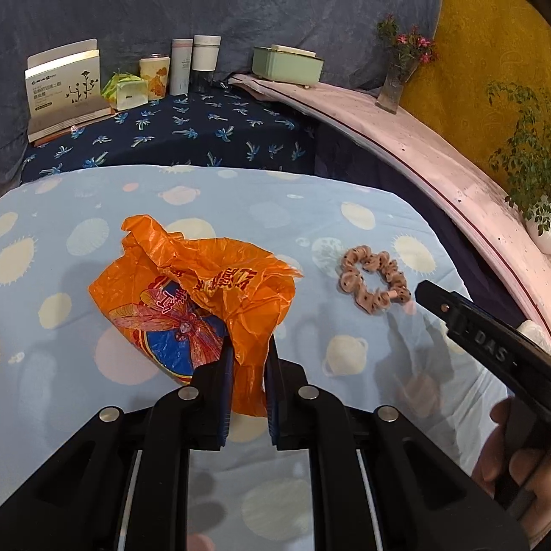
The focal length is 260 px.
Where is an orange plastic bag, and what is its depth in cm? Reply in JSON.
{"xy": [231, 282], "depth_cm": 11.3}
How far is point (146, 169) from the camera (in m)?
0.29
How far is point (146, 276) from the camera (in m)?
0.14
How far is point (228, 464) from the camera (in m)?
0.12
